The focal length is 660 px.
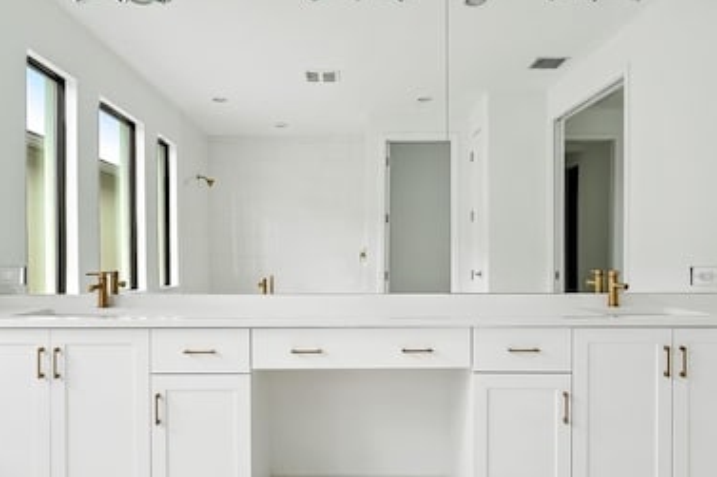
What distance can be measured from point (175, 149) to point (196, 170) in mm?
145

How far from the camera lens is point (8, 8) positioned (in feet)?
9.13

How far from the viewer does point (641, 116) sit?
2.83 metres

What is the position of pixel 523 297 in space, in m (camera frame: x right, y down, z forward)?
(0.69, 0.25, 2.77)

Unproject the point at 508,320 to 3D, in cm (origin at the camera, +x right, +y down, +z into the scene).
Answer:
(52, 29, 232)

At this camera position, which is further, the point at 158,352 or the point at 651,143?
the point at 651,143

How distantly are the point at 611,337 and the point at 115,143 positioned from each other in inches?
85.3

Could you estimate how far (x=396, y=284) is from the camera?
2.75m

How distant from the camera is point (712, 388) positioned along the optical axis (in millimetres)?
2307

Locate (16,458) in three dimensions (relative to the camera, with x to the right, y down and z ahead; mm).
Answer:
(-1180, 760, 2198)

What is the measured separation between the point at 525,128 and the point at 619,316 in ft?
2.81

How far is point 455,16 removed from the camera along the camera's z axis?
276 cm

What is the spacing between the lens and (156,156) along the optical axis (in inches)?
112

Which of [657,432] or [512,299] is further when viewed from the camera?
[512,299]

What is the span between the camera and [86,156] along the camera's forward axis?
2.88 m

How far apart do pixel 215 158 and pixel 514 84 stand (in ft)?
4.24

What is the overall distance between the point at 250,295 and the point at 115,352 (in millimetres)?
665

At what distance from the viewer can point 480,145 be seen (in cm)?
278

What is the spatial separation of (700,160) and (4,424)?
9.54 ft

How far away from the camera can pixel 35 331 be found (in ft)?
7.30

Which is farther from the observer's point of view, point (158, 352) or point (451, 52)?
point (451, 52)
